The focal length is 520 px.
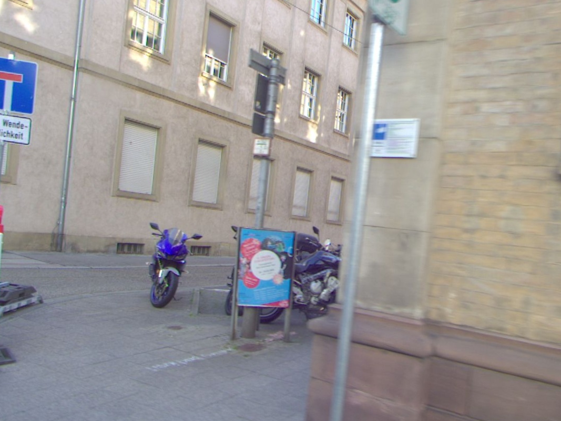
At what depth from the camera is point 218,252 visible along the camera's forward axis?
62.8 ft

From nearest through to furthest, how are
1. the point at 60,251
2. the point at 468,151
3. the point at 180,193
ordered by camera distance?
the point at 468,151 < the point at 60,251 < the point at 180,193

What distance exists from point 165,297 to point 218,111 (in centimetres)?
1166

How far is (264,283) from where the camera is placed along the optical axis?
6.03m

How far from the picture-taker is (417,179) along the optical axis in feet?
9.28

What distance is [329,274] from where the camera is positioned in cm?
697

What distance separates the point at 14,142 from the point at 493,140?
226 inches

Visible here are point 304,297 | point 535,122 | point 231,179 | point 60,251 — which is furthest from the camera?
point 231,179

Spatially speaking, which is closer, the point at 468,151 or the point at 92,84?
the point at 468,151

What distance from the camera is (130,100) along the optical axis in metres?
15.8

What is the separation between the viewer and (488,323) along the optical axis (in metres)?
2.61

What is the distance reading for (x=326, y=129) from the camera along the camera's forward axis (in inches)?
958

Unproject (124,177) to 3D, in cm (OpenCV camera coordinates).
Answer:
(-459, -93, 1604)

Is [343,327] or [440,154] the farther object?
[343,327]

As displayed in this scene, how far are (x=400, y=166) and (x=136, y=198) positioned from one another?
14.1m

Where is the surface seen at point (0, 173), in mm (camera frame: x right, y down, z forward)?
(-6831, -834, 13633)

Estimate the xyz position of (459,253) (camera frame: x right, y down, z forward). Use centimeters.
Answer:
(98, 23, 276)

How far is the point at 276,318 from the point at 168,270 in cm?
192

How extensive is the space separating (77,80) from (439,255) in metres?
13.9

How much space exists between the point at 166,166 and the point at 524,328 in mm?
15428

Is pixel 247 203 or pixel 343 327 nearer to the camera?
pixel 343 327

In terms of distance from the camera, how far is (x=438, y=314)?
9.15 feet

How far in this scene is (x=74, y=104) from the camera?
14.7 m
